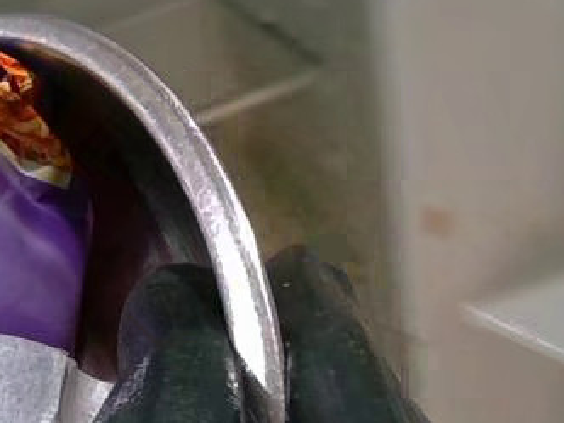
Distance from pixel 155,216 to pixel 167,384, in metres?

0.061

Compared with pixel 62,349, is pixel 141,408 farther from the camera? Reply YES or NO.

NO.

In three-dimensional space, how far apart are pixel 62,349 and pixel 208,301, in metres?

0.028

From where this photo was taken, how far away is pixel 155,216, in metres?

0.125

Would you say pixel 112,73 sits under 0.25 m away from the camera? Reply YES or NO.

YES.

Estimate the camera's range to pixel 167,384. In metres, please.

0.068

From this vantage point, how far off is pixel 140,408, in metres?

0.066

